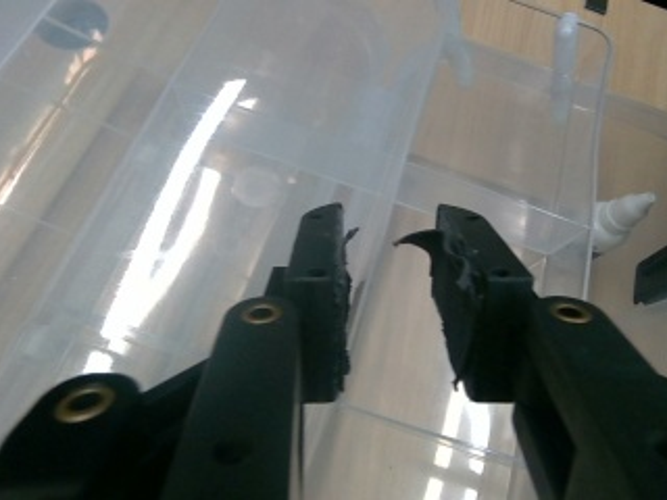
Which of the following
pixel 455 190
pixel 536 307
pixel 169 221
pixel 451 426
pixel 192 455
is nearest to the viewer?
pixel 192 455

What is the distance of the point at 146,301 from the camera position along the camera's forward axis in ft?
0.921

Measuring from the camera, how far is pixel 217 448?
0.169 feet

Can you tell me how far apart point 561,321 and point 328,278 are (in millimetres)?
40

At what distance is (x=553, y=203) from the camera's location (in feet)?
1.079

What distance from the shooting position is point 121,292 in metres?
0.282

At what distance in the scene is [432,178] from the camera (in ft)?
1.078

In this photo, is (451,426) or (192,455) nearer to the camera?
(192,455)

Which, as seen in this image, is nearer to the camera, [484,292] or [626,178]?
[484,292]

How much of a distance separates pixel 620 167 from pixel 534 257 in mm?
118

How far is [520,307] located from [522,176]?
286 millimetres

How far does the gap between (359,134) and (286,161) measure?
0.192 ft

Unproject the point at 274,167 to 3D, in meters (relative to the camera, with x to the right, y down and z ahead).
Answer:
(-0.041, -0.058, 0.320)

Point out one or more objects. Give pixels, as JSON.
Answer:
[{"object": "clear box", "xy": [230, 157]}]

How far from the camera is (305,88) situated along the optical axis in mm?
345

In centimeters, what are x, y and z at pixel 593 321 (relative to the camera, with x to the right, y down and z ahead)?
(4.3, 1.2, 7.2)

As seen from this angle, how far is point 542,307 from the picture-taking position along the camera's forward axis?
76 millimetres

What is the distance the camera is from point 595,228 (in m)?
0.269
